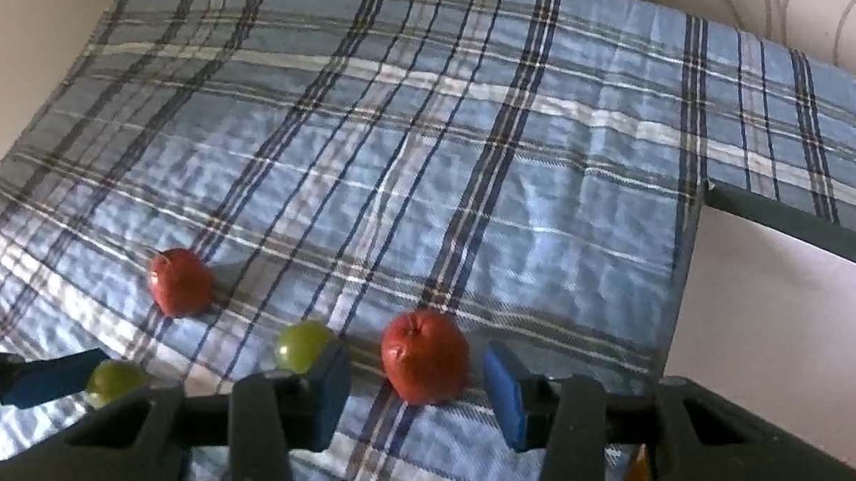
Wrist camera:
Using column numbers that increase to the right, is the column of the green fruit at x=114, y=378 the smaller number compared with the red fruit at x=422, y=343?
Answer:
yes
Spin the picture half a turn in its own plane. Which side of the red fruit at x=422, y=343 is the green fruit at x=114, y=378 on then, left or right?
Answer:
right
